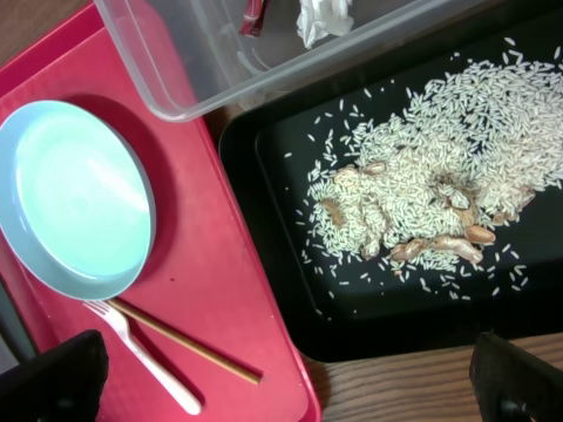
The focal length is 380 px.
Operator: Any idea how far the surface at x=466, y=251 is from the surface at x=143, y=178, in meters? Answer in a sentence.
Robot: The distance separating the surface at x=466, y=251 and the surface at x=143, y=178 is roughly 0.251 m.
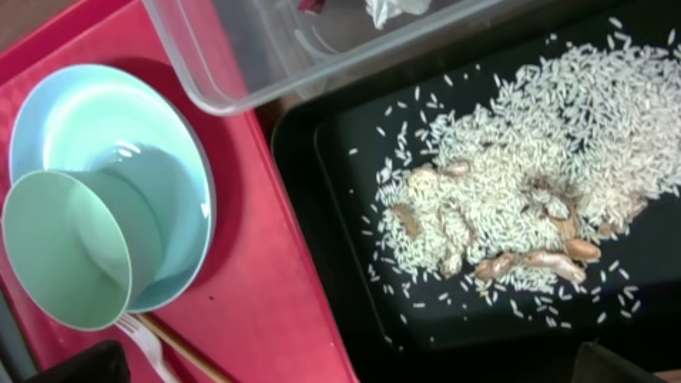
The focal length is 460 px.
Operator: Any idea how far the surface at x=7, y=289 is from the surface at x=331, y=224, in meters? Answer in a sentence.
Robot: The distance separating the surface at x=7, y=289 and the surface at x=331, y=224 is roughly 0.316 m.
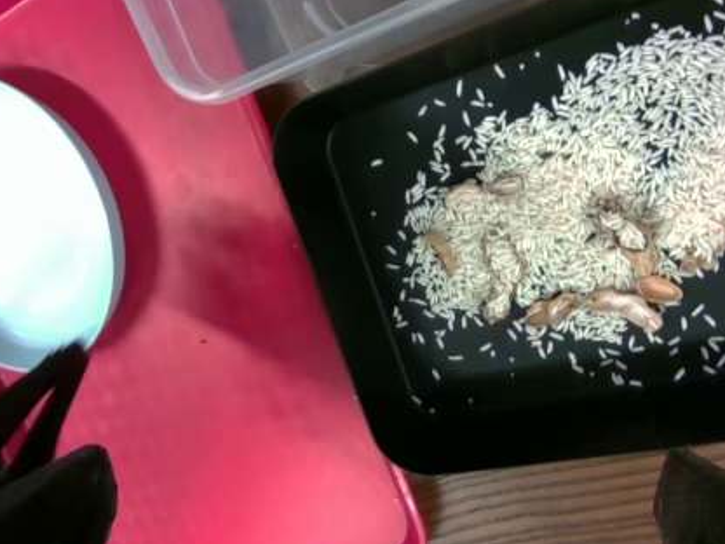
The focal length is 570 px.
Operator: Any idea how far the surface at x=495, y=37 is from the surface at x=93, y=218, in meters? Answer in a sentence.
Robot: The distance separating the surface at x=495, y=37 and the surface at x=93, y=218 is roughly 0.251 m.
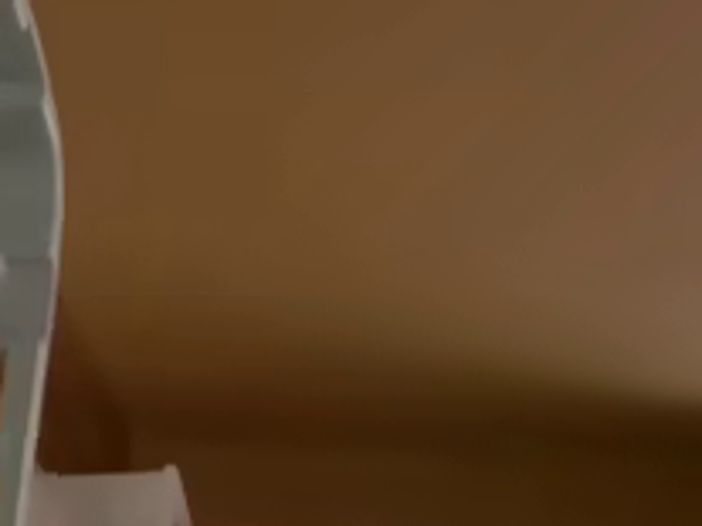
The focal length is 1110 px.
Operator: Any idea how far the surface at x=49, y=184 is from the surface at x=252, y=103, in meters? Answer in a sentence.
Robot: The distance separating the surface at x=49, y=184 and the surface at x=252, y=103 is roughly 0.274 m.
